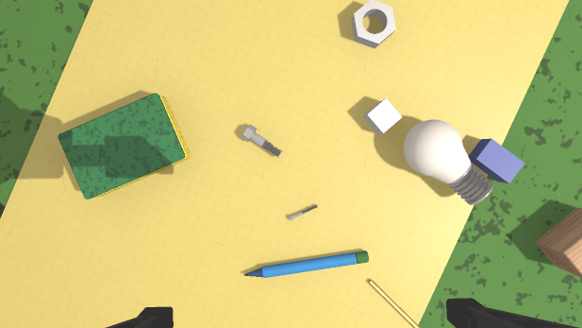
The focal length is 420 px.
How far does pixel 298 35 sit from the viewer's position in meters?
0.36

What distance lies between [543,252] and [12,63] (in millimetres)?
495

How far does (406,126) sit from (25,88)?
335 mm

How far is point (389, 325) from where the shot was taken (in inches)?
14.46

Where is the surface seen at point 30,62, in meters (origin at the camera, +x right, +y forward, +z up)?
(-0.229, 0.364, 0.089)

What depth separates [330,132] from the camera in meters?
0.36

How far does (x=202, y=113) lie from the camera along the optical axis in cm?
36.2

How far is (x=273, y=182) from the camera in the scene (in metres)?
0.36

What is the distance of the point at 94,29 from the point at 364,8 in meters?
0.23

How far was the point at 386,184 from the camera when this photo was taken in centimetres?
36.4

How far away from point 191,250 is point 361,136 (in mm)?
180

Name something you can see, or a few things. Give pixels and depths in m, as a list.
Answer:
- bolt [301, 213]: 0.361 m
- sponge [124, 146]: 0.336 m
- block [495, 161]: 0.343 m
- pen [310, 265]: 0.356 m
- cube [382, 116]: 0.342 m
- bulb [445, 160]: 0.320 m

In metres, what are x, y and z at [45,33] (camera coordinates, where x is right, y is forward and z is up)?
(-0.215, 0.363, 0.114)

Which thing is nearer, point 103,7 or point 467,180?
point 467,180

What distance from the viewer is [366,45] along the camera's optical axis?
0.36 m

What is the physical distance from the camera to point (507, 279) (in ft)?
1.21

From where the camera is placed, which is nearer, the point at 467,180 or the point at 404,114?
the point at 467,180
